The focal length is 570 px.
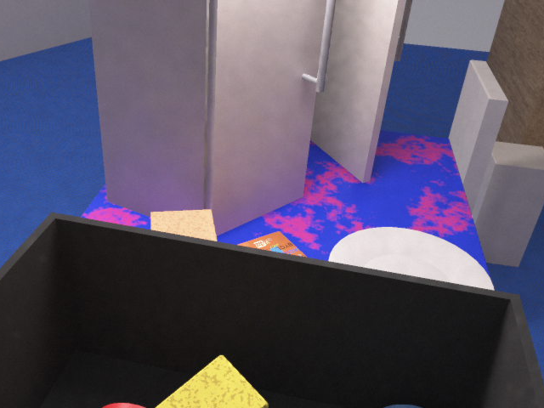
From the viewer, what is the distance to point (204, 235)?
64.0 cm

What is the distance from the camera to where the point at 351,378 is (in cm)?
53.2

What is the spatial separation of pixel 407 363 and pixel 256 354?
0.137m

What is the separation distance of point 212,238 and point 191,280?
0.444ft

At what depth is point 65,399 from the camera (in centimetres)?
53.3

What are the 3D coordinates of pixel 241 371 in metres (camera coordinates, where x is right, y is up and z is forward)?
(-0.030, -0.164, 0.555)

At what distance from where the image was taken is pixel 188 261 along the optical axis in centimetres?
49.3

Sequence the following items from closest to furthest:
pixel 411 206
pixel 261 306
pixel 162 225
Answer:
pixel 261 306
pixel 162 225
pixel 411 206

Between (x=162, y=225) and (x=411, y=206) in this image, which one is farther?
(x=411, y=206)

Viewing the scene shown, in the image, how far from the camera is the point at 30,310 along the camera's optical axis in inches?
18.72

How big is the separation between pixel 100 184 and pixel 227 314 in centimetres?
216.2

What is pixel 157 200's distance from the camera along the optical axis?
0.777 m

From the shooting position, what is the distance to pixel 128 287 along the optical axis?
523 millimetres

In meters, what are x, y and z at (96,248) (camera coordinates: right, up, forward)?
(-0.158, -0.040, 0.504)

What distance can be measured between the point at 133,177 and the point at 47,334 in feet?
1.006

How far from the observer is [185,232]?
25.24 inches

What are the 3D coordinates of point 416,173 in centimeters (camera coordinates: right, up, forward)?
(24.1, 5.1, 96.7)

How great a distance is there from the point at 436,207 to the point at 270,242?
0.300 m

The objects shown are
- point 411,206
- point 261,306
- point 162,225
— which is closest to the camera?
point 261,306

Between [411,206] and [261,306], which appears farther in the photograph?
[411,206]

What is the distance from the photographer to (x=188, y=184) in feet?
2.421

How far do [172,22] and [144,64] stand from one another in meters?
0.070
